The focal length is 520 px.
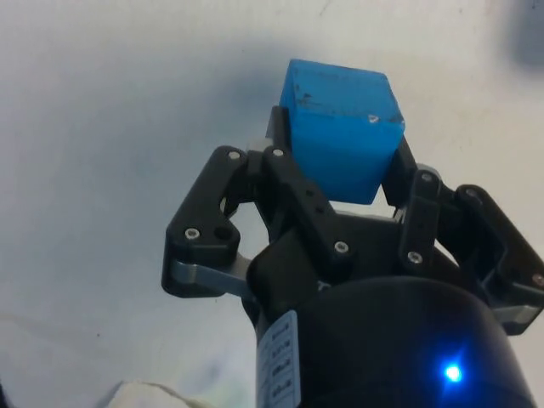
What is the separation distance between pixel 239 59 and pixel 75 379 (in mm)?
427

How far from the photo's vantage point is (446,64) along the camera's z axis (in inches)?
13.36

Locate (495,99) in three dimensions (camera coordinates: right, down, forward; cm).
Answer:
(15.2, -7.8, 35.8)

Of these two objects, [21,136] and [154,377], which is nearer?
[21,136]

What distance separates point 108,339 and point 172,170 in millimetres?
235

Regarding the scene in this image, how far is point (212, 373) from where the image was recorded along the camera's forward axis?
1.908 feet

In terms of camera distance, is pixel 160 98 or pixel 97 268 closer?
pixel 160 98

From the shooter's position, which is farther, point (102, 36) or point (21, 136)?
point (21, 136)

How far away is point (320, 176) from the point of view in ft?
0.693

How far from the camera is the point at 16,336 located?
52.5cm

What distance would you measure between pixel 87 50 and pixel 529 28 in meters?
0.276

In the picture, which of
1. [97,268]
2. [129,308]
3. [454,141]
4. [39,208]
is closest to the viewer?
[454,141]

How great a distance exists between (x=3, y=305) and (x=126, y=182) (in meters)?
0.203

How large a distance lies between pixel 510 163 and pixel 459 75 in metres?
0.094

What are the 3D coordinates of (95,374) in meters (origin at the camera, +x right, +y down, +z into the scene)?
(-0.197, 0.178, 0.576)

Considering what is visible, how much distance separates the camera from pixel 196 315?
1.679 ft

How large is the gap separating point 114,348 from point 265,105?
12.96 inches

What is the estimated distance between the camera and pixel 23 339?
528mm

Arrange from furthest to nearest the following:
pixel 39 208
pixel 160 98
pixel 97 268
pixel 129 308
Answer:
1. pixel 129 308
2. pixel 97 268
3. pixel 39 208
4. pixel 160 98

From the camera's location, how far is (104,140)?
37.0 cm

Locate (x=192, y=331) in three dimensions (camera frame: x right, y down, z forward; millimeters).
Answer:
(-83, 120, 528)

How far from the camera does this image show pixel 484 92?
35.4 centimetres

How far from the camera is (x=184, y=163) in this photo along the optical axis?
1.266ft
